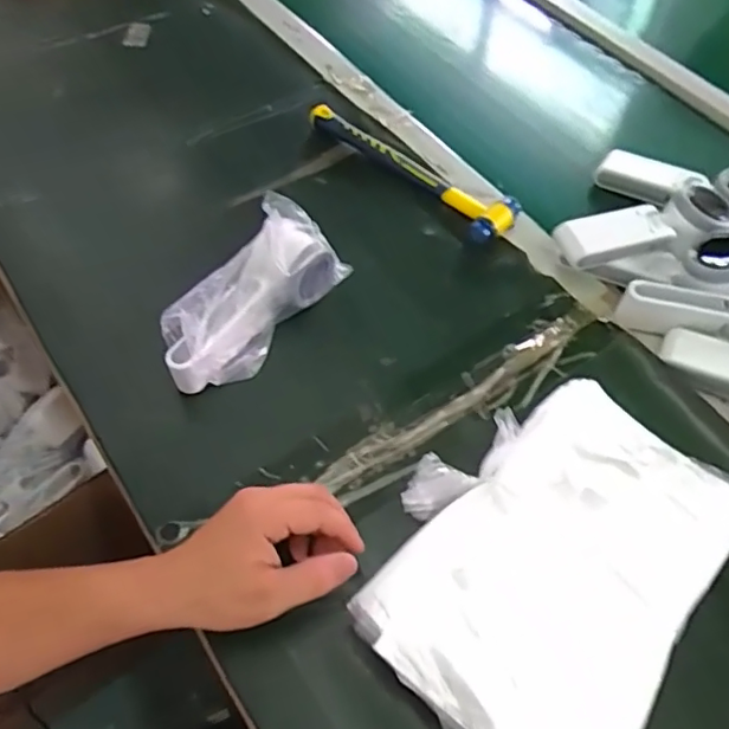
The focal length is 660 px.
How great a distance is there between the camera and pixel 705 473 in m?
0.439

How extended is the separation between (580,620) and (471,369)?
21.9 cm

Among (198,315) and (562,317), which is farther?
(562,317)

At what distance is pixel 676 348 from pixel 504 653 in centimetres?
30.3

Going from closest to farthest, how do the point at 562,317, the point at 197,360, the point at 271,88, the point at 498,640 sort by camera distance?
the point at 498,640 → the point at 197,360 → the point at 562,317 → the point at 271,88

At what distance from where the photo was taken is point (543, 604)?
15.70 inches

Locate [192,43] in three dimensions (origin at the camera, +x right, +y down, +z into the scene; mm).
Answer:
(-209, -390, 818)

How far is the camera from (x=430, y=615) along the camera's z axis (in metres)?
0.393

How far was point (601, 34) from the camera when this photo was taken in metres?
0.830

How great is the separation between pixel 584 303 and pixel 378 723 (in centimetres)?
39.4

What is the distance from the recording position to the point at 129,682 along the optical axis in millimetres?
1072

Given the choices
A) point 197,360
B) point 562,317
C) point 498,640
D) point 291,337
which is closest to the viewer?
point 498,640

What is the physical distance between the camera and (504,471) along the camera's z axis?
17.36 inches

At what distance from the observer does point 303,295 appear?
559 millimetres

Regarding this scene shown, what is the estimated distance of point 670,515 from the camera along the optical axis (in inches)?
16.70

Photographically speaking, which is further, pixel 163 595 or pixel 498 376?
pixel 498 376

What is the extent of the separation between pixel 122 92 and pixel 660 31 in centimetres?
189.1

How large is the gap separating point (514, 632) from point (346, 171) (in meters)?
0.473

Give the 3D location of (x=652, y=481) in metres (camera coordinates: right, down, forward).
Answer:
(0.190, 0.077, 0.433)

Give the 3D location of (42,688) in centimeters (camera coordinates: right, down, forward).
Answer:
(-42.4, 42.5, 86.2)

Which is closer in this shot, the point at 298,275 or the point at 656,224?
the point at 298,275

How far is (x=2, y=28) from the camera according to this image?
31.99 inches

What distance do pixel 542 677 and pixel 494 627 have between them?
0.123ft
